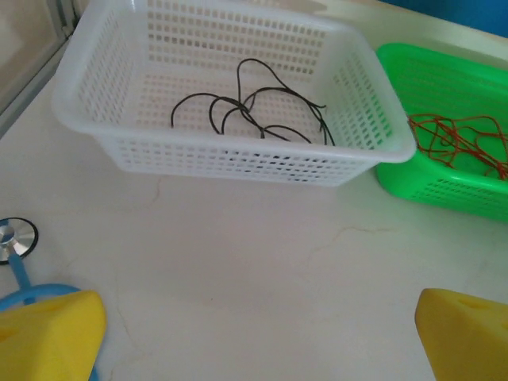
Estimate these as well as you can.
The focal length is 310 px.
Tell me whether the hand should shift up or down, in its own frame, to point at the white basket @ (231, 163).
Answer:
Down.
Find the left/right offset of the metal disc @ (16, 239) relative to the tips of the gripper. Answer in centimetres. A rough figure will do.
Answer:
Left 22 centimetres.
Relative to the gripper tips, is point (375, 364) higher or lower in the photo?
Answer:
Lower.
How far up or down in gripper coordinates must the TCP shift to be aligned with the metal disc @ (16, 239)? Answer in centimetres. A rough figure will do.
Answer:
Down 9 centimetres.
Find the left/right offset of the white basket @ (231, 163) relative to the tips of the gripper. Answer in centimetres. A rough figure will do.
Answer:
Left 3 centimetres.
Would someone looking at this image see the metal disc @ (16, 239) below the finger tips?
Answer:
No.
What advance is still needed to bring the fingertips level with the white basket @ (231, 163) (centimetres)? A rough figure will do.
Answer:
24 centimetres.
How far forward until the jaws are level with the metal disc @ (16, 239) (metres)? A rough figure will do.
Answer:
0.16 metres.
